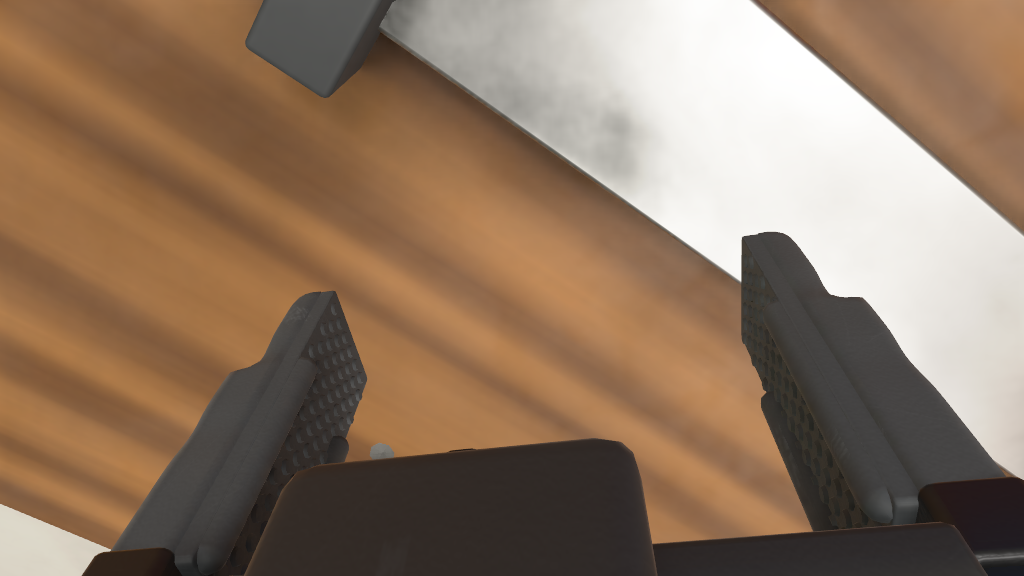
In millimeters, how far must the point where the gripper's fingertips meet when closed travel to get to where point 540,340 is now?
90

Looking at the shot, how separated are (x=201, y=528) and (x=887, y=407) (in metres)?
0.102

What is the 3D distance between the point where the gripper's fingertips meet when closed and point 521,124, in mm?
64

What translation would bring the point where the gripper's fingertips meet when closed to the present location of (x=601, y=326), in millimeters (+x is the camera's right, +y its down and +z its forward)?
(27, 8, 85)

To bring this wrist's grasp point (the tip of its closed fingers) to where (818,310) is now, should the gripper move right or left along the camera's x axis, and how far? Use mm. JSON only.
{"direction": "right", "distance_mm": 47}

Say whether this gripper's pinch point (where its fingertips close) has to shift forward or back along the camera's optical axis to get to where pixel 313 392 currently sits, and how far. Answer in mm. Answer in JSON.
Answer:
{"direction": "back", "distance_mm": 20}

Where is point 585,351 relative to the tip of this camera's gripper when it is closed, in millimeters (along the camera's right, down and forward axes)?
(21, 18, 91)

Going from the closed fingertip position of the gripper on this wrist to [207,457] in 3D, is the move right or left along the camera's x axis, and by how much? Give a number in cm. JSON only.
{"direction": "left", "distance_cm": 5.8}

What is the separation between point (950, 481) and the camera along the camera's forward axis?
80mm

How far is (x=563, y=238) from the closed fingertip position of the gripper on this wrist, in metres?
0.072

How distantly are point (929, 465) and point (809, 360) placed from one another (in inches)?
1.01

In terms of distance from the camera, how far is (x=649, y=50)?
180 millimetres

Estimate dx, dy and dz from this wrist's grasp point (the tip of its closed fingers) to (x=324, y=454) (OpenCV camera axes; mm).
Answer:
(-46, 29, -20)

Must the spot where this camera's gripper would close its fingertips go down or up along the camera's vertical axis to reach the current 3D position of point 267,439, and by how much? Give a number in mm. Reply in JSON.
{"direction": "down", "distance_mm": 21}

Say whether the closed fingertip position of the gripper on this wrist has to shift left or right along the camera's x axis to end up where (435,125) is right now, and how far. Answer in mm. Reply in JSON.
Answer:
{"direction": "left", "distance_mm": 31}

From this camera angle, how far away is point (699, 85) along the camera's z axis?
184 mm

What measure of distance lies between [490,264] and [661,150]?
0.072 m

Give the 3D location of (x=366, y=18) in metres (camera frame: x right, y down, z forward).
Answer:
(-0.035, -0.065, 0.158)

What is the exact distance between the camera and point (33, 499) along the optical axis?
0.308 metres

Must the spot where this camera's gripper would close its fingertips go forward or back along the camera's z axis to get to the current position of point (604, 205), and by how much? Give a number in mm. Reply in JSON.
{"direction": "forward", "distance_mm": 60}
